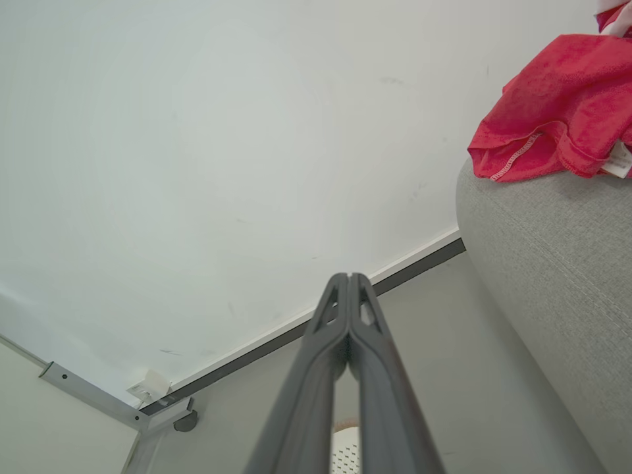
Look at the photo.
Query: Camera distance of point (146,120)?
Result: That's 26.0 in.
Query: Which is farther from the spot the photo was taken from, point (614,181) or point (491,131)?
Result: Point (491,131) is further away.
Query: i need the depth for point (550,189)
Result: I'd say 10.6 in.
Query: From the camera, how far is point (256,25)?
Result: Maybe 22.7 in.
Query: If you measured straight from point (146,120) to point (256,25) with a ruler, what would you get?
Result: My estimate is 10.8 in.
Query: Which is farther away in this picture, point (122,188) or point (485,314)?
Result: Point (122,188), I'd say.
